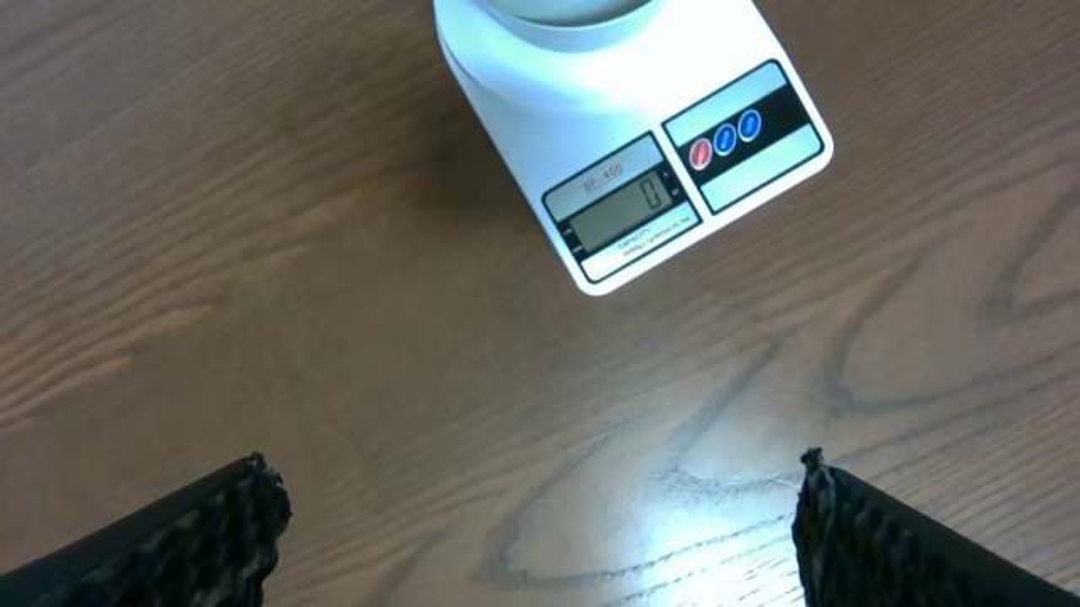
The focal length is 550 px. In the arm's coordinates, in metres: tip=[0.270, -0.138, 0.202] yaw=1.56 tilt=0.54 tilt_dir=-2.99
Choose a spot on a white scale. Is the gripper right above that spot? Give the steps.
White scale: pixel (675, 169)
Going straight down, the gripper lands at: (579, 394)
Error right in the image ≈ 0.050 m
Error up in the image ≈ 0.119 m
Image right, in the arm's axes = (cos(yaw), sin(yaw)) = (cos(1.56), sin(1.56)) = (0.011, 1.000)
Image up, in the arm's axes = (-sin(yaw), cos(yaw)) = (-1.000, 0.011)
Move = error right × image right + error up × image up = 0.050 × (0.011, 1.000) + 0.119 × (-1.000, 0.011) = (-0.118, 0.051) m
Goal = tip + move = (0.270, -0.138) + (-0.118, 0.051) = (0.152, -0.087) m
Length of the move = √((-0.118)² + 0.051²) = 0.129 m
Lined up (within 0.02 m)? 0.129 ≥ 0.02, so no
